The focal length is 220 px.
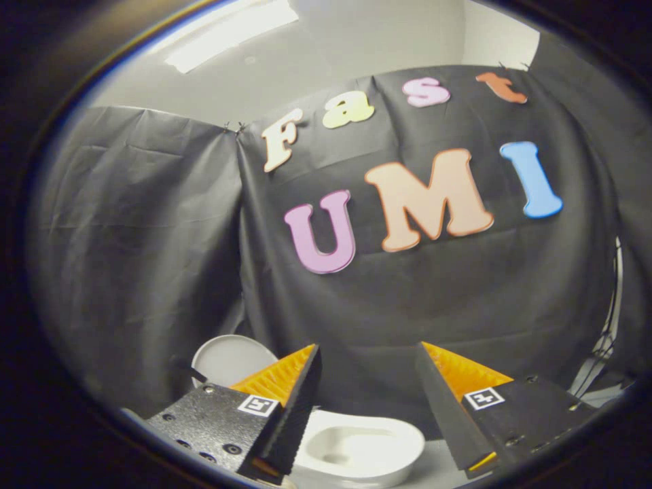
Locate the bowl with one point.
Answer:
(357,449)

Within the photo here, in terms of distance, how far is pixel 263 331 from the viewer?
0.45 m

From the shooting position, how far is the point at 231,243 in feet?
1.64

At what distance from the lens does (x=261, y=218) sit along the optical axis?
47.7cm

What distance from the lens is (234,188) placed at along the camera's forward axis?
515 mm

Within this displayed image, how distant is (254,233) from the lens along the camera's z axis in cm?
48.1

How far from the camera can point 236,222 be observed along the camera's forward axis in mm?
503

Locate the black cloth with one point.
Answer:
[134,271]

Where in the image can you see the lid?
(227, 358)
